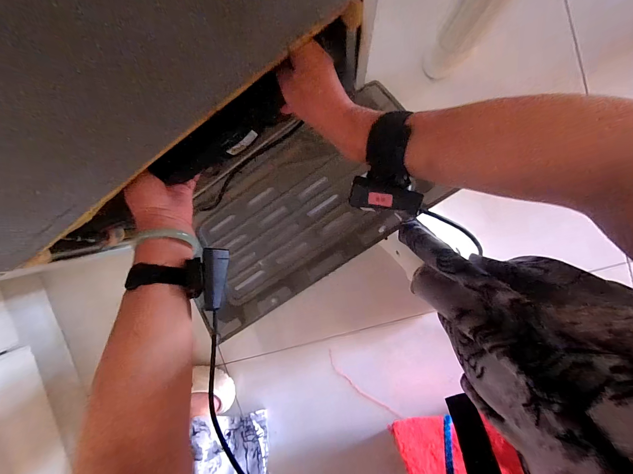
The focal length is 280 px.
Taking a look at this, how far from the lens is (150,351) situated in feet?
0.844

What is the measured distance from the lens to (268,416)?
1.989 feet

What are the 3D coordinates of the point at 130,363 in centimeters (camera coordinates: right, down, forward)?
(-16.3, 11.1, 24.2)

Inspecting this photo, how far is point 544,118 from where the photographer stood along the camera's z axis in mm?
194

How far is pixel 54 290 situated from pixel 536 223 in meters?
1.008

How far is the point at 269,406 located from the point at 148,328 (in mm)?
453

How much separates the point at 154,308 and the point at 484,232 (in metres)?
0.528

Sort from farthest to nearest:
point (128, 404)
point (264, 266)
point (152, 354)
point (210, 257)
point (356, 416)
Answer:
1. point (356, 416)
2. point (264, 266)
3. point (210, 257)
4. point (152, 354)
5. point (128, 404)

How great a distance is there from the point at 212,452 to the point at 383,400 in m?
0.339

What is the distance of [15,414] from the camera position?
51.5cm

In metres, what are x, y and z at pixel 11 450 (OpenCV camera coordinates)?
(-0.554, 0.389, 0.503)

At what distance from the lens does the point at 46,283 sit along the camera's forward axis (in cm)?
64.7

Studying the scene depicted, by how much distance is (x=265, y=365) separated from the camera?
633 millimetres

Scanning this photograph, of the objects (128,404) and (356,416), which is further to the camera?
(356,416)

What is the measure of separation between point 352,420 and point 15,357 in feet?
2.237

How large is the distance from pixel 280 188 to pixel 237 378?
429 mm

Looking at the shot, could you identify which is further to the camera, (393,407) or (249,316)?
(393,407)

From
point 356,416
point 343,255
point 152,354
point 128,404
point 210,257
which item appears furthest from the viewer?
point 356,416

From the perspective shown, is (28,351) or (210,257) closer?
(210,257)

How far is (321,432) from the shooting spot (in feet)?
1.961

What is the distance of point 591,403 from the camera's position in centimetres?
9.1

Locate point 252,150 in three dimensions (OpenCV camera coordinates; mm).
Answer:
(-125, -170, 542)

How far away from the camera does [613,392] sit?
0.088 metres
